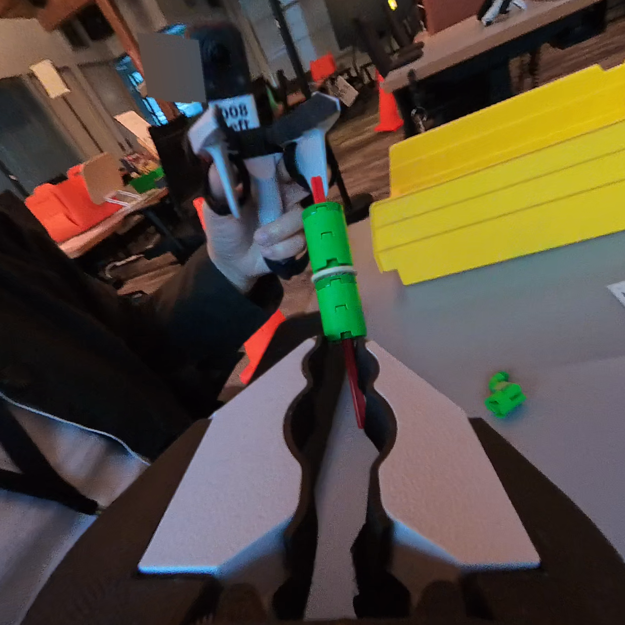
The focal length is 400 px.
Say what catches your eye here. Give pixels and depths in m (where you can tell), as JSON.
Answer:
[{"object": "gray bench", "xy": [592, 414], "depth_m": 0.223}, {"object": "green lego stalk", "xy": [332, 268], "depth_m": 0.141}, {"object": "red stick", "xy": [354, 386]}, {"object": "table", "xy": [540, 337], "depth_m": 0.296}, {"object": "yellow bin", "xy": [550, 168], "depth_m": 0.345}]

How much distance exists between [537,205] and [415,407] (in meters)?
0.349

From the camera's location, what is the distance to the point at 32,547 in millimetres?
247

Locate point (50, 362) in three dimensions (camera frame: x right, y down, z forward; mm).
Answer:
(-194, 42, 317)

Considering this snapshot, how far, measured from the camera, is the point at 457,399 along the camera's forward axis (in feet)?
0.921

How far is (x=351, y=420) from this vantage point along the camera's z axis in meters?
0.311

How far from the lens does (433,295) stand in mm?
413

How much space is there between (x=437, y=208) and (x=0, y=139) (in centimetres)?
659.4

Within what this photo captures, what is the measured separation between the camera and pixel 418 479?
7.3 cm

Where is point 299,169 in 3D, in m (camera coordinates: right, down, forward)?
(-0.006, -0.105, 0.328)

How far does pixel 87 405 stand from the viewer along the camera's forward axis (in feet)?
1.037

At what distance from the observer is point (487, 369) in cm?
29.3

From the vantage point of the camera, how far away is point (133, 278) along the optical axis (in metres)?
4.252

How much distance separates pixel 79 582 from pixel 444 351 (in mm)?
313
